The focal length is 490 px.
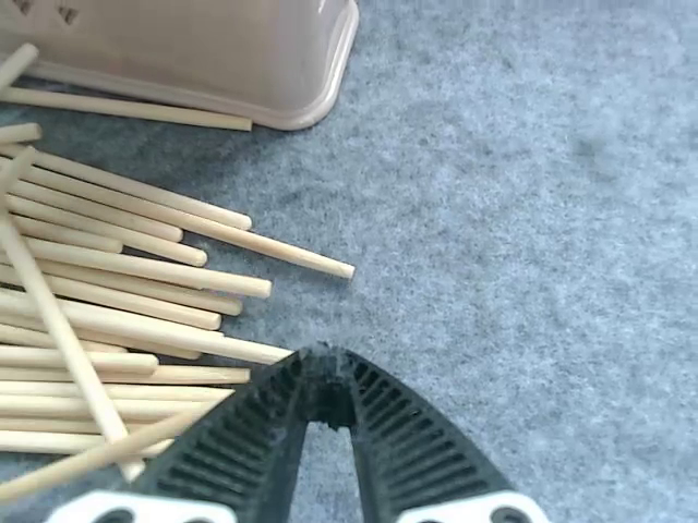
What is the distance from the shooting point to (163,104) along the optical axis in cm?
18.7

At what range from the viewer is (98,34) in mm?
162

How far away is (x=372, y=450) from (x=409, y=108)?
14.1 centimetres

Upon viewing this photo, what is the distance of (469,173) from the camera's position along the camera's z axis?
18.2cm

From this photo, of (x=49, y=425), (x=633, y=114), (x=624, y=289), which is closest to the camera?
(x=49, y=425)

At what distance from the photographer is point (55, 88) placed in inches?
7.40

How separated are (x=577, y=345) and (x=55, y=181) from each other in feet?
0.60

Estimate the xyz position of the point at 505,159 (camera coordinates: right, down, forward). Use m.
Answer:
(0.054, -0.039, 0.185)

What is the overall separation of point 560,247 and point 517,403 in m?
0.06

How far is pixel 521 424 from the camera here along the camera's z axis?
15.3cm

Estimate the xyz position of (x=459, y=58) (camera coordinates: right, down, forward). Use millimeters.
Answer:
(40, -83, 201)

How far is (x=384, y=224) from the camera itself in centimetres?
17.4

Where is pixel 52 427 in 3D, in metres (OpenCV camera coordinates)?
(-0.089, 0.048, 0.142)

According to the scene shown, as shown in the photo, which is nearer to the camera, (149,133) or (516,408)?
(516,408)

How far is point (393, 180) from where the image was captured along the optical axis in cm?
18.0

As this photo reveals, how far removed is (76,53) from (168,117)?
3.7cm

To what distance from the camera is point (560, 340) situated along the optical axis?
0.16m

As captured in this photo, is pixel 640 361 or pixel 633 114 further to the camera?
pixel 633 114

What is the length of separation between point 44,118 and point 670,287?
0.765 ft

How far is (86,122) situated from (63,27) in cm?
3.4

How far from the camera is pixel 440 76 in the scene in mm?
197

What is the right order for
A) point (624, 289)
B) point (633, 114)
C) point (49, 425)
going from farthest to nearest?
point (633, 114) > point (624, 289) > point (49, 425)

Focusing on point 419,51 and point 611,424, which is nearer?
point 611,424
